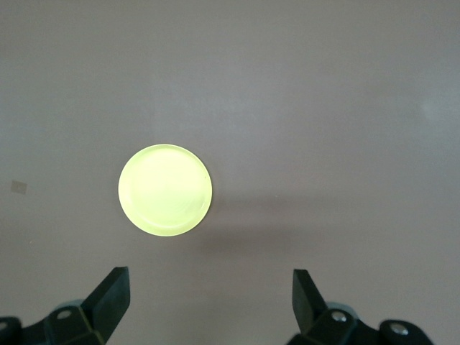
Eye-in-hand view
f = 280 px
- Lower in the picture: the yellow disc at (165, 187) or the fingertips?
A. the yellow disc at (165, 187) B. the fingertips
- B.
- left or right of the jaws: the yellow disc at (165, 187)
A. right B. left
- B.
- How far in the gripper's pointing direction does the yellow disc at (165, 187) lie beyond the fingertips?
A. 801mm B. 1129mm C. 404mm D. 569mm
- C.
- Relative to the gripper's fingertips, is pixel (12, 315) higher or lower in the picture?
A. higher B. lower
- B.
